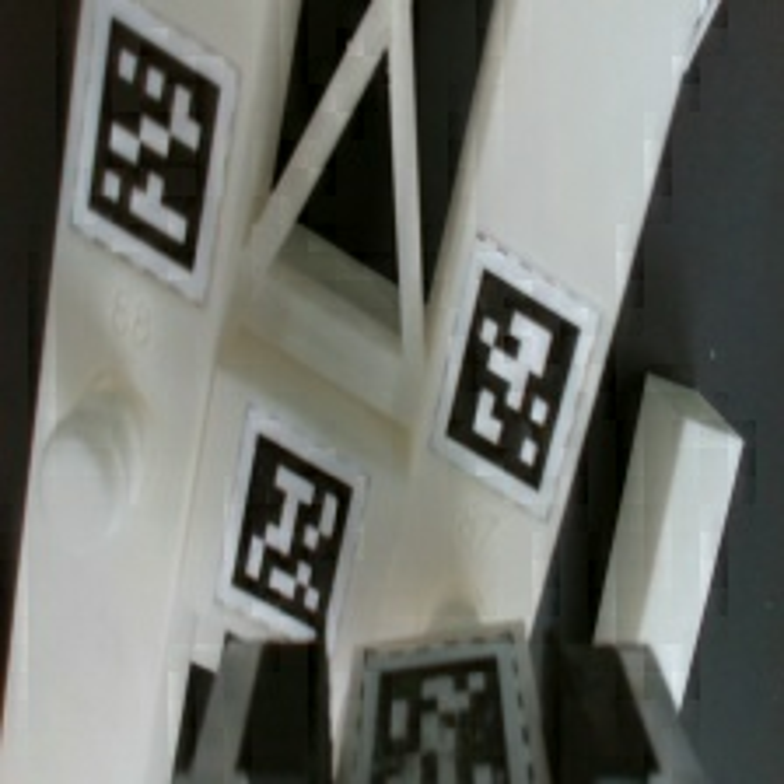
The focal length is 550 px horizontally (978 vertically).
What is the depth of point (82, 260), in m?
0.10
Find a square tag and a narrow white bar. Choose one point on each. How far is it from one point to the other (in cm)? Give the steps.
Square tag: pixel (159, 106), depth ≈ 9.9 cm
Narrow white bar: pixel (684, 456), depth ≈ 18.2 cm
Gap in the image plane ≈ 14.3 cm
Depth gap = 18.2 − 9.9 = 8.3 cm
Distance = √(gap in the image plane² + depth gap²) = √(14.3² + 8.3²) = 16.5 cm
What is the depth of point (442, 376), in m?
0.11
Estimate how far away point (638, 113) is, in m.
0.10
